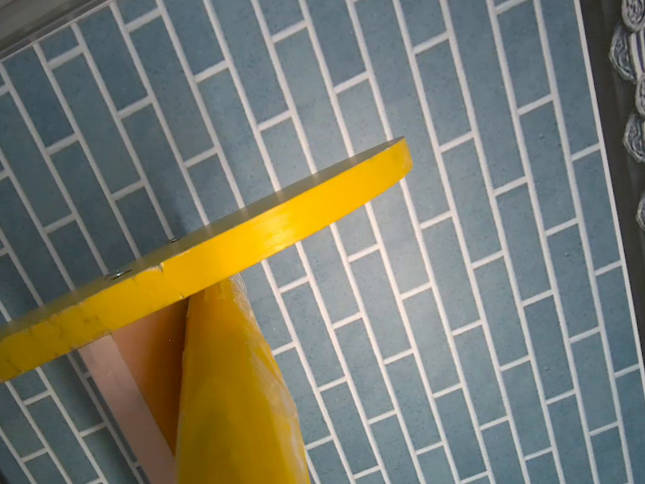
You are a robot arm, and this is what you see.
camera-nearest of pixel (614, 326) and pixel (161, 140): Pixel (161, 140).
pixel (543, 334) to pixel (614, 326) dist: 8.1 cm.
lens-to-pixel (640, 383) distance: 52.3 cm.
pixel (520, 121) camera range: 44.9 cm.
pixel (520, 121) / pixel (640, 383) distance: 33.4 cm.
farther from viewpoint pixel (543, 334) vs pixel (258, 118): Pixel (543, 334).
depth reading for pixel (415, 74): 41.9 cm.
